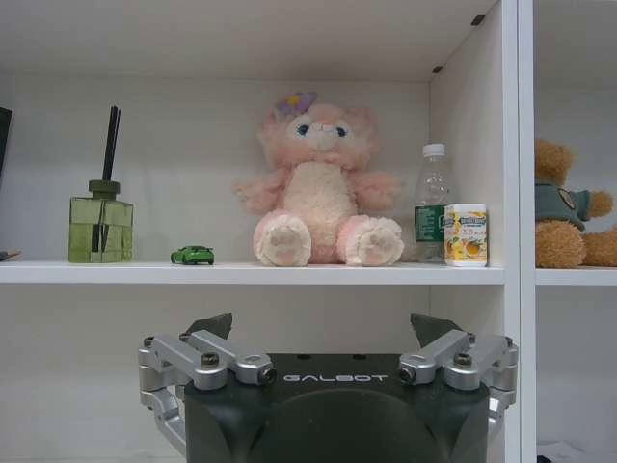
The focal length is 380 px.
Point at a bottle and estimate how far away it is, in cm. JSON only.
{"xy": [434, 188], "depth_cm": 55.9}
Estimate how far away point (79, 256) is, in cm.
50.7
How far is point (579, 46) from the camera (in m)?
0.558
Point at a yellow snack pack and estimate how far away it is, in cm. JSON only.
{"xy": [466, 243], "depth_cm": 47.3}
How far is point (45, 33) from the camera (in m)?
0.531
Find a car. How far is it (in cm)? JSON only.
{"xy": [194, 255], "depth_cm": 47.5}
